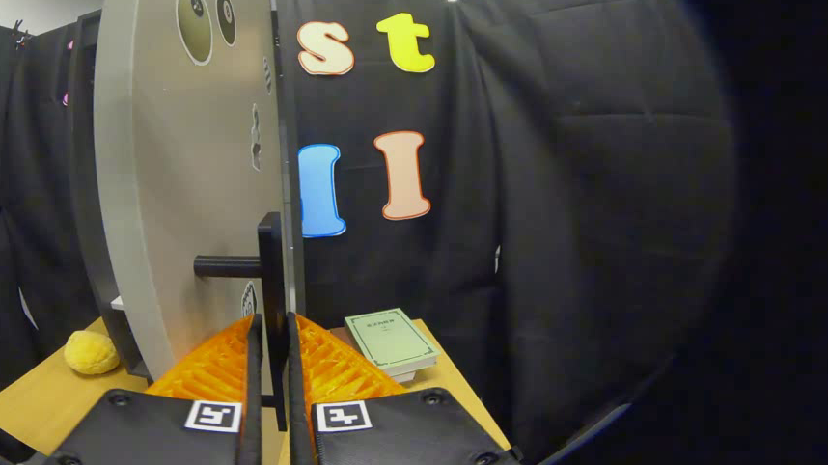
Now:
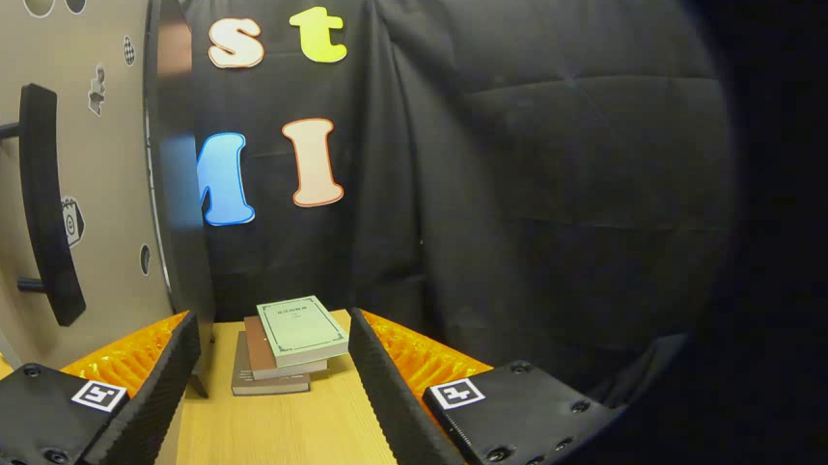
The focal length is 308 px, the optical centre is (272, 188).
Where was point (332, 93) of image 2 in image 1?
[421, 105]
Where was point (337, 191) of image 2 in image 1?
[424, 205]
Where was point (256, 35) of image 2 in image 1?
[344, 40]
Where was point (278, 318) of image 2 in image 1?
[368, 331]
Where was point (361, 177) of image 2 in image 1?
[446, 192]
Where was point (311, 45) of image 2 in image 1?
[399, 54]
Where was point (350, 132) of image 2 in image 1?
[438, 146]
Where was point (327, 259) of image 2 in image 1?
[410, 272]
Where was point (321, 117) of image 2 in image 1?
[412, 130]
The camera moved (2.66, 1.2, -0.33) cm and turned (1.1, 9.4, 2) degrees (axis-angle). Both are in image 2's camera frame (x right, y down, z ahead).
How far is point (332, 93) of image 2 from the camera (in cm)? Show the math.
In image 1: (421, 105)
Lens distortion: too large to triangulate
Depth by eye: about 20.3 cm
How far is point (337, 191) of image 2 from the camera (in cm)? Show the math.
In image 1: (424, 205)
Lens distortion: too large to triangulate
Depth by eye: about 20.5 cm
